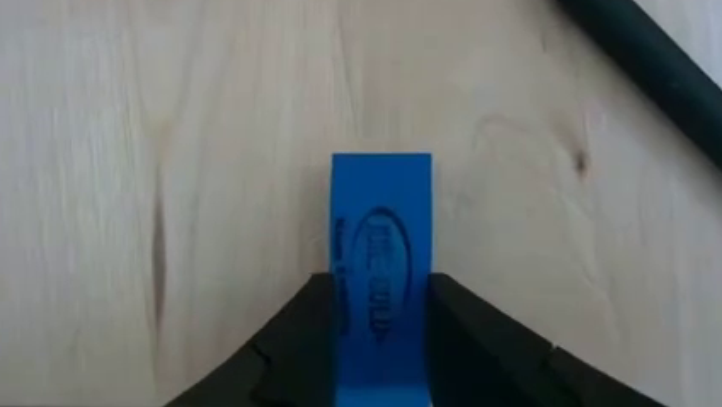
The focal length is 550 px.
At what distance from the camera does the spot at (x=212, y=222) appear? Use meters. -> 0.101 m
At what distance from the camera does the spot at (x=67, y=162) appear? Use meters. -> 0.098 m
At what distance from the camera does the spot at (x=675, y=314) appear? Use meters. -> 0.111 m
